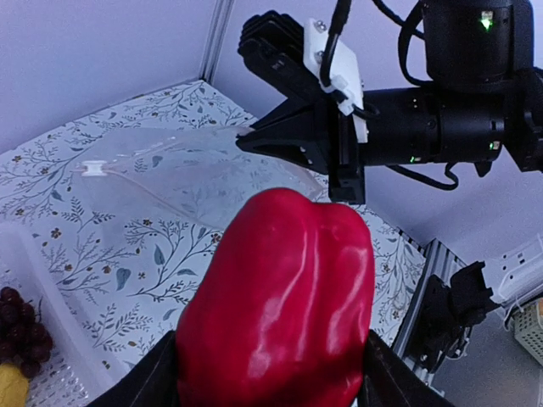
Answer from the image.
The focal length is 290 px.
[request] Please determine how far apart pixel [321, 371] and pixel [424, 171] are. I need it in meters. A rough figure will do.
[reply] That's roughly 0.58 m.
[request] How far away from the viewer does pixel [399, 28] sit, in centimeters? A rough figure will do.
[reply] About 44 cm.
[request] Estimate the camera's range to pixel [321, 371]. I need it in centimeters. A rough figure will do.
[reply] About 7 cm from the camera.
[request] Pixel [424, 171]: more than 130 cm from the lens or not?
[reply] No.
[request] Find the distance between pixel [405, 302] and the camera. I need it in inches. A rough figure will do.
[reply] It's roughly 18 in from the lens.
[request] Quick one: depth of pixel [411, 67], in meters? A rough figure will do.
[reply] Roughly 0.46 m from the viewpoint.
